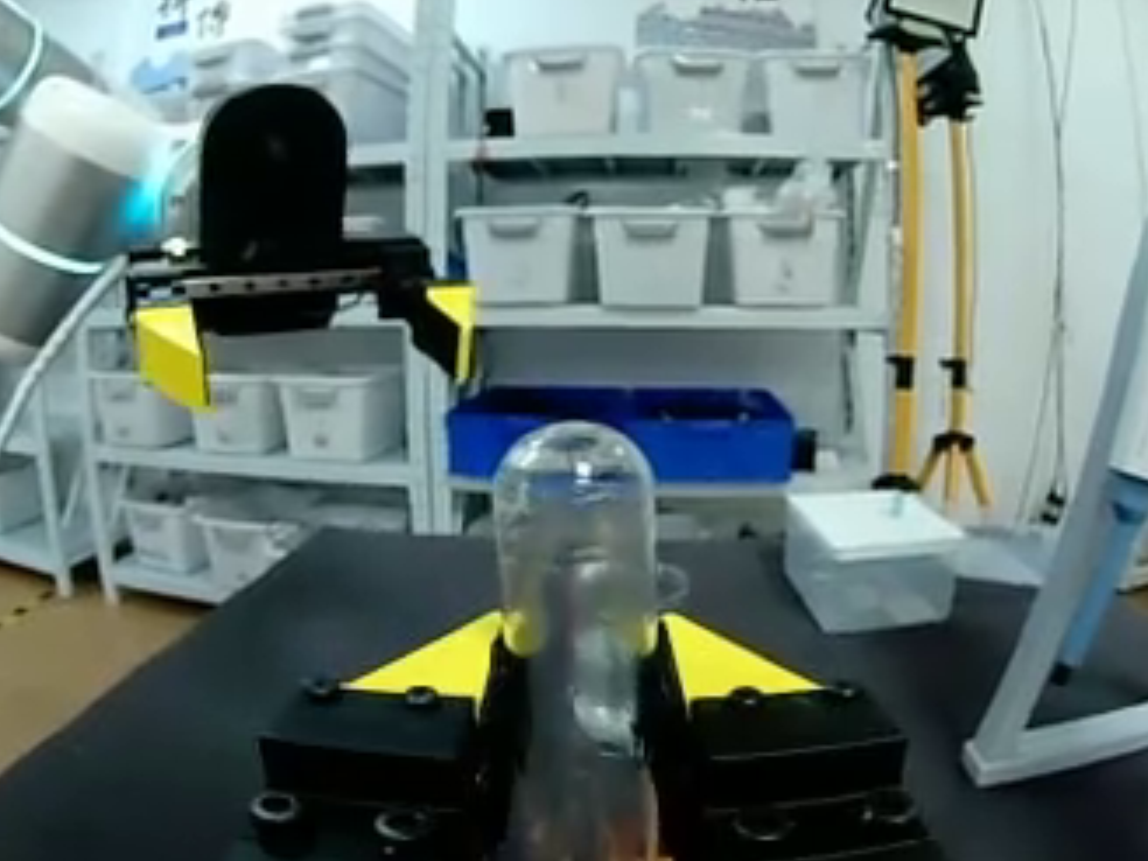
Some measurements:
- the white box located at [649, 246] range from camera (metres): 1.69
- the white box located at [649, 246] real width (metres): 0.25
